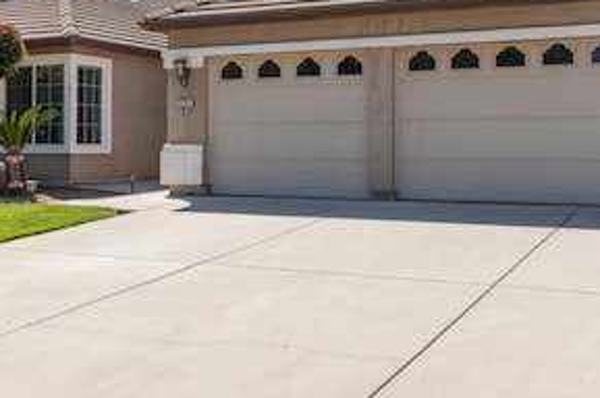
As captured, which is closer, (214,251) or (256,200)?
(214,251)

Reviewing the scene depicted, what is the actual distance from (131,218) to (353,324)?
6.32m

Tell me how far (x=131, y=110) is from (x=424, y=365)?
14009mm

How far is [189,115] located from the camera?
14098 mm

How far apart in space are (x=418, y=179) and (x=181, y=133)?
14.4 ft

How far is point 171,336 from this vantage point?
229 inches

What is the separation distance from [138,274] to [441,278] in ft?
9.60

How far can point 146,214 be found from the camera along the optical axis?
1196 cm

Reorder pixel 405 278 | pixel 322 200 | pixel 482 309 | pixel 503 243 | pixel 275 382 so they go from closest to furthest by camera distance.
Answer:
pixel 275 382 → pixel 482 309 → pixel 405 278 → pixel 503 243 → pixel 322 200

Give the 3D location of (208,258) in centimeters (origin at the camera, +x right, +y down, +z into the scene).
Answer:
(-96, 61, 860)

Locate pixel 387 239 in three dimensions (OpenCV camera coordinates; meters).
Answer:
(1.01, 0.46, 9.27)

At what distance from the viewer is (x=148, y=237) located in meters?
10.0

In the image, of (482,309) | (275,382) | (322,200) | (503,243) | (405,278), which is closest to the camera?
(275,382)

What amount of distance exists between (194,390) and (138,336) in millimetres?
1234

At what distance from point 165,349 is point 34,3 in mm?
15978

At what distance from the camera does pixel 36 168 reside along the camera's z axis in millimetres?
17020

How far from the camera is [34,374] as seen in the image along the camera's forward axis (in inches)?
203

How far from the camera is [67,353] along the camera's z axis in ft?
18.2

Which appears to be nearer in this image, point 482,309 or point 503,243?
point 482,309

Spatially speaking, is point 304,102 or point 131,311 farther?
point 304,102

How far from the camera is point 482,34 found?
11.8 meters

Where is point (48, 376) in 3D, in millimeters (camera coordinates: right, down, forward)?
(-1540, 1077, 5103)

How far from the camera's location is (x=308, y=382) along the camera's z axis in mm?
4820
